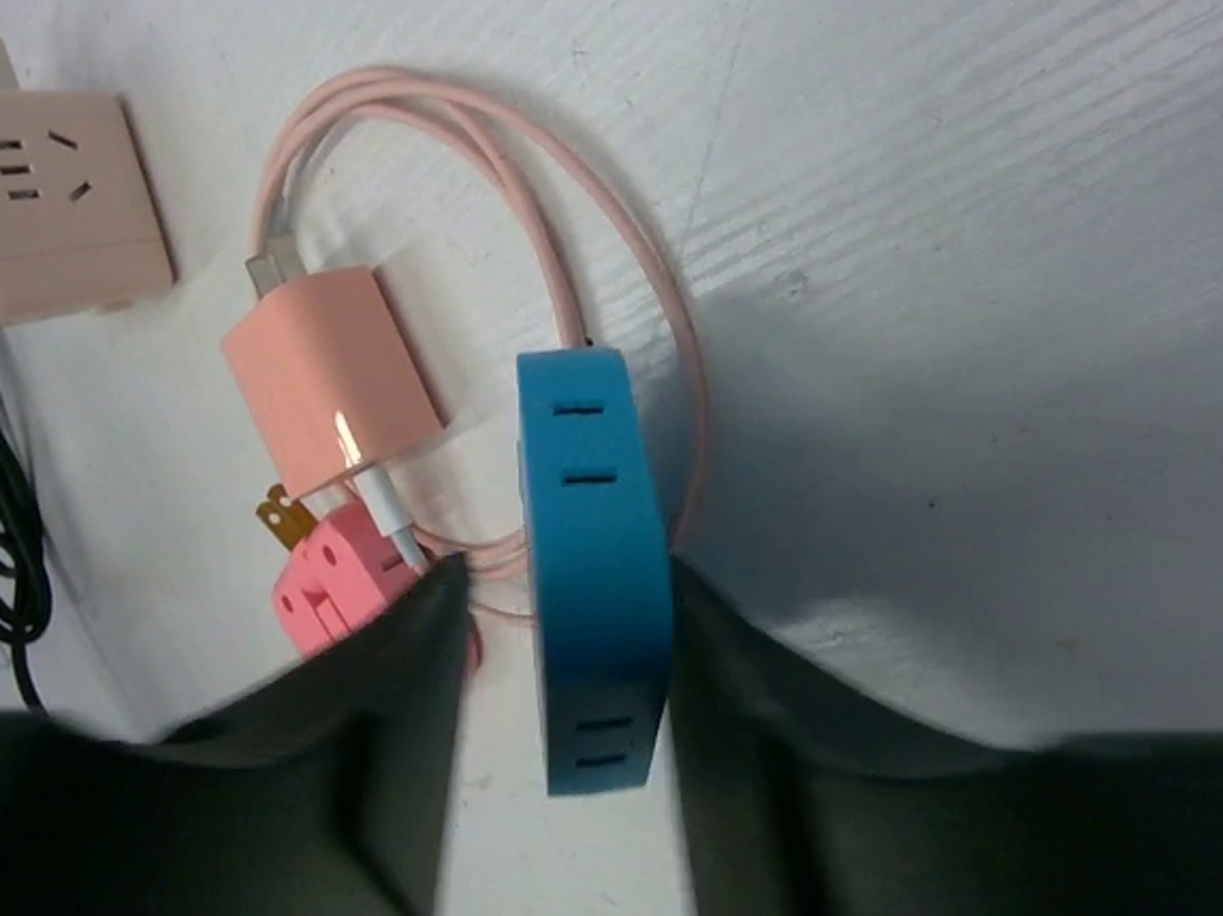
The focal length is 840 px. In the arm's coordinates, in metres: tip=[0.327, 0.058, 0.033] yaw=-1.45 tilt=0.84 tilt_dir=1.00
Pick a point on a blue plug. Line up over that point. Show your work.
Blue plug: at (585, 504)
Spot straight below the gripper: (646, 528)
Offset right in the picture ≈ 0.025 m (measured parallel to the ground, though from here the point appears left of the landing spot)
Offset up in the picture ≈ 0.029 m
Picture right, in the arm's axes = (cos(yaw), sin(yaw)) = (cos(-1.45), sin(-1.45)) = (0.121, -0.993)
Picture up, in the arm's axes = (-sin(yaw), cos(yaw)) = (0.993, 0.121)
Move = offset right × picture right + offset up × picture up = 0.025 × (0.121, -0.993) + 0.029 × (0.993, 0.121) = (0.032, -0.021) m
Goal = tip + move = (0.327, 0.058) + (0.032, -0.021) = (0.359, 0.037) m
Distance to move = √(0.032² + (-0.021)²) = 0.038 m
Lined up before moving (within 0.02 m)? 0.038 ≥ 0.02, so no
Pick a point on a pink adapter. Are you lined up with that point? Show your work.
Pink adapter: at (340, 579)
Spot straight below the gripper: (646, 528)
Offset right in the picture ≈ -0.082 m
Offset up in the picture ≈ -0.032 m
Picture right, in the arm's axes = (cos(yaw), sin(yaw)) = (cos(-1.45), sin(-1.45)) = (0.121, -0.993)
Picture up, in the arm's axes = (-sin(yaw), cos(yaw)) = (0.993, 0.121)
Move = offset right × picture right + offset up × picture up = -0.082 × (0.121, -0.993) + (-0.032) × (0.993, 0.121) = (-0.042, 0.078) m
Goal = tip + move = (0.327, 0.058) + (-0.042, 0.078) = (0.285, 0.136) m
Distance to move = √((-0.042)² + 0.078²) = 0.089 m
Lined up (within 0.02 m)? 0.089 ≥ 0.02, so no
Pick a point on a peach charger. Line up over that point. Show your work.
Peach charger: at (329, 387)
Spot straight below the gripper: (646, 528)
Offset right in the picture ≈ -0.064 m
Offset up in the picture ≈ 0.024 m
Picture right, in the arm's axes = (cos(yaw), sin(yaw)) = (cos(-1.45), sin(-1.45)) = (0.121, -0.993)
Picture up, in the arm's axes = (-sin(yaw), cos(yaw)) = (0.993, 0.121)
Move = offset right × picture right + offset up × picture up = -0.064 × (0.121, -0.993) + 0.024 × (0.993, 0.121) = (0.016, 0.066) m
Goal = tip + move = (0.327, 0.058) + (0.016, 0.066) = (0.343, 0.124) m
Distance to move = √(0.016² + 0.066²) = 0.068 m
Lined up before moving (within 0.02 m)? 0.068 ≥ 0.02, so no
